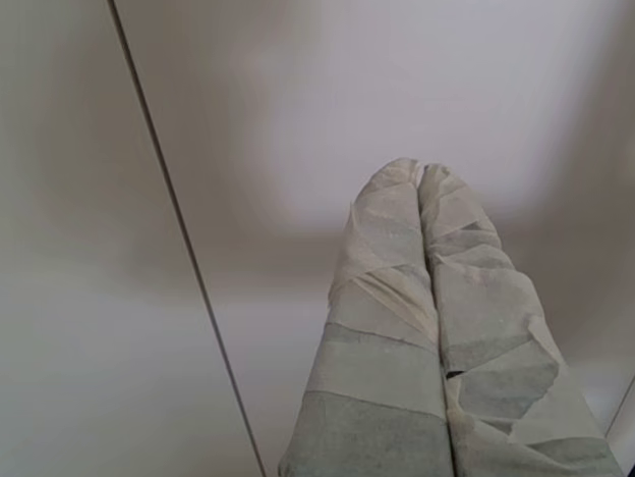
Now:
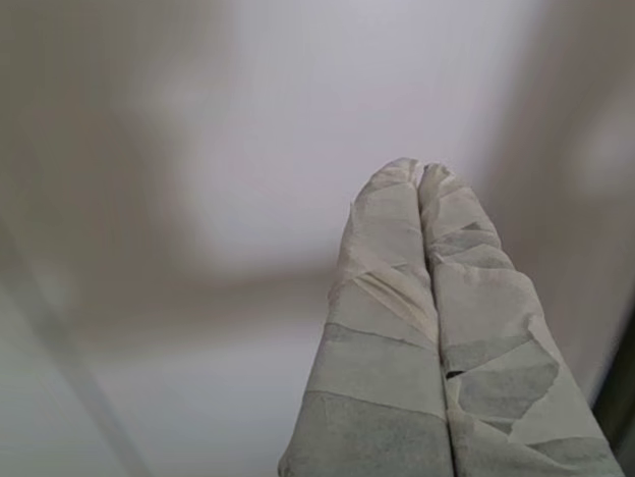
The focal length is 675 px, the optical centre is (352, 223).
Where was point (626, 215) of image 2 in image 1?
out of view
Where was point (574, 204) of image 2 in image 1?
out of view
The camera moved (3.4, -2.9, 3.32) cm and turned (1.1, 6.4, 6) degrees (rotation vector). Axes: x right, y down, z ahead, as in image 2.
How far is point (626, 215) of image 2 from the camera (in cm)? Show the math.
Same point in image 1: out of view, so can't triangulate
Depth: about 58.3 cm
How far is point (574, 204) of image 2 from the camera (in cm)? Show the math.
Same point in image 1: out of view, so can't triangulate
Depth: about 55.8 cm
